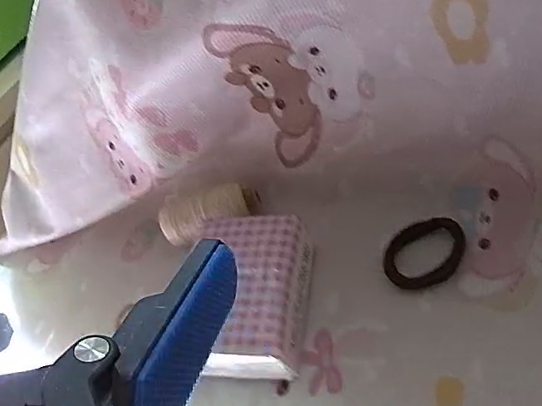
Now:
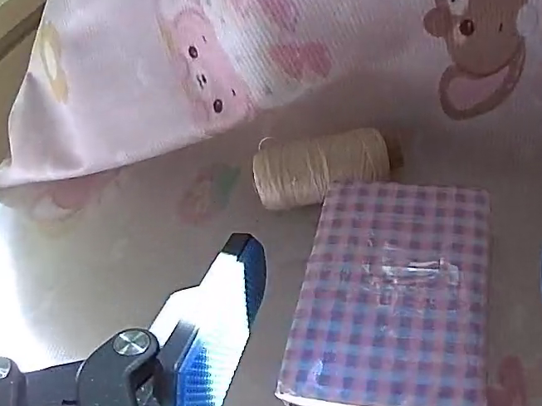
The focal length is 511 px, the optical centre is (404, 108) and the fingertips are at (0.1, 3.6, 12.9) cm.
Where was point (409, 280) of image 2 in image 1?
[245, 279]
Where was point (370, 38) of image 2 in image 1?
[219, 121]
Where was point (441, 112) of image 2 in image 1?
[280, 164]
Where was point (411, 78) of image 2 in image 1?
[257, 143]
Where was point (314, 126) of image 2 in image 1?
[200, 185]
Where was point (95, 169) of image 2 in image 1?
[64, 233]
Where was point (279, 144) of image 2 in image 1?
[175, 200]
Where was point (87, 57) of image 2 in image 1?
[47, 156]
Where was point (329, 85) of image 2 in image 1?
[201, 156]
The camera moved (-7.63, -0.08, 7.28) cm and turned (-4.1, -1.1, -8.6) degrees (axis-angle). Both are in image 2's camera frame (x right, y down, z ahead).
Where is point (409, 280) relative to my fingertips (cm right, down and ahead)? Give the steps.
Match in image 1: (245, 279)
Lens distortion: too large to triangulate
Depth by eye ~ 13.4 cm
Right of the camera ~ 0.1 cm
Down from the camera ~ 4.7 cm
From the fingertips = (right, down, depth) - fingertips = (0.1, 4.7, 13.4) - (0.1, 3.6, 12.9) = (0.0, 1.1, 0.5) cm
Would closing now pinch that exact spot? maybe
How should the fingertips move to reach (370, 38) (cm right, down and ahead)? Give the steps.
Match in image 1: (219, 121)
Lens distortion: too large to triangulate
Depth by eye ~ 17.6 cm
Right of the camera = (x - centre x) * depth / focal length = (370 - 404) * 17.6 / 511 = -1.2 cm
Down from the camera = (y - centre y) * depth / focal length = (38 - 108) * 17.6 / 511 = -2.4 cm
From the fingertips = (right, down, depth) - fingertips = (-1.2, -2.4, 17.6) - (0.1, 3.6, 12.9) = (-1.3, -6.0, 4.7) cm
Would closing now pinch that exact spot? no
